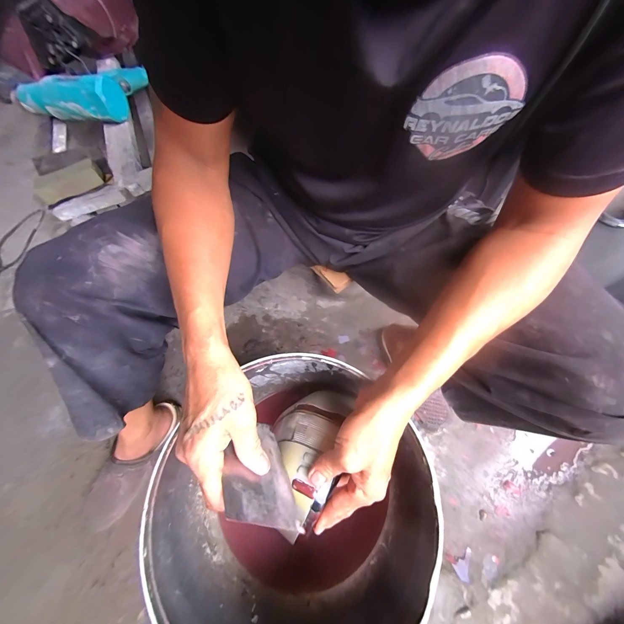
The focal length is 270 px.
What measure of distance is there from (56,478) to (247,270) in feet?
2.31

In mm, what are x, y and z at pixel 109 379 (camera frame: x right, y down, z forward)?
(-317, 105, 417)

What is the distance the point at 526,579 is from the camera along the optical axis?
0.51 metres

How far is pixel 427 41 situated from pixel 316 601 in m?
0.59

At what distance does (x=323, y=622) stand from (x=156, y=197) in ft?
1.77

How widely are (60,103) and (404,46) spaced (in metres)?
0.69

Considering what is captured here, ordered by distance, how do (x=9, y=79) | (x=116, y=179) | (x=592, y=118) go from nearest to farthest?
1. (x=592, y=118)
2. (x=116, y=179)
3. (x=9, y=79)

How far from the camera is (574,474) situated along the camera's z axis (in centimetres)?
58.4

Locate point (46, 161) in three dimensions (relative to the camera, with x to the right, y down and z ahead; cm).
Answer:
(-47.9, -27.3, 48.1)

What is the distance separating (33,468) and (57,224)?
0.82 m

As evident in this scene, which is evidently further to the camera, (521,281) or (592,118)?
(521,281)

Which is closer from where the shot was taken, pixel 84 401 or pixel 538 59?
pixel 538 59

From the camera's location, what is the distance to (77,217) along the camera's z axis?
0.48 m

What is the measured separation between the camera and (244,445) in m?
0.25

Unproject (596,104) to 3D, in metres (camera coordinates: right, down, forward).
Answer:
(0.193, -0.140, 0.180)

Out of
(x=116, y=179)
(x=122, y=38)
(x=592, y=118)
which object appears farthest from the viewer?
(x=122, y=38)

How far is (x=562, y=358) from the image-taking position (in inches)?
10.06

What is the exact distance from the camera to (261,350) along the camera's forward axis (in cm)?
70.7

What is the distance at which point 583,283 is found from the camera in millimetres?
284

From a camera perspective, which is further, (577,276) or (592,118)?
(577,276)

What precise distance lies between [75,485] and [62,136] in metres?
0.78

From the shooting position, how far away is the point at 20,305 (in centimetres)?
29.7

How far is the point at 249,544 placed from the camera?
1.427ft
